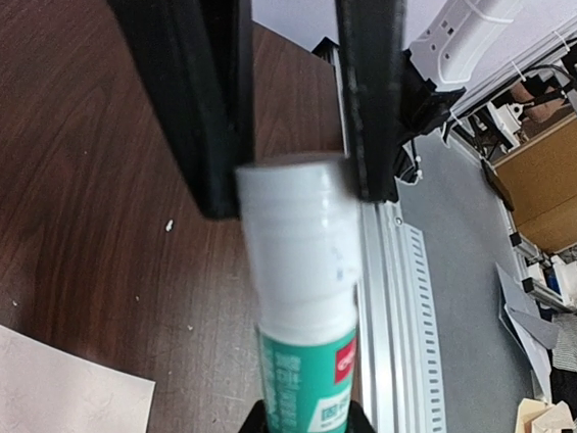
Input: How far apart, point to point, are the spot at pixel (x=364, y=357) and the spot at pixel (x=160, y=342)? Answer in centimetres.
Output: Approx. 18.1 cm.
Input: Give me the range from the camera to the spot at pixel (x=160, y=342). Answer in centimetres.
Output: Approx. 20.3 cm.
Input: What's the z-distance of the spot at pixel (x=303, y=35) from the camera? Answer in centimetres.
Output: Approx. 54.3 cm.
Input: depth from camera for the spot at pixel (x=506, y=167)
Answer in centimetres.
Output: Approx. 247.6 cm.
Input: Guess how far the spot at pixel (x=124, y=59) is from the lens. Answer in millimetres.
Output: Approx. 291 mm.
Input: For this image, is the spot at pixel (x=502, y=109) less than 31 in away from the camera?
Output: No.
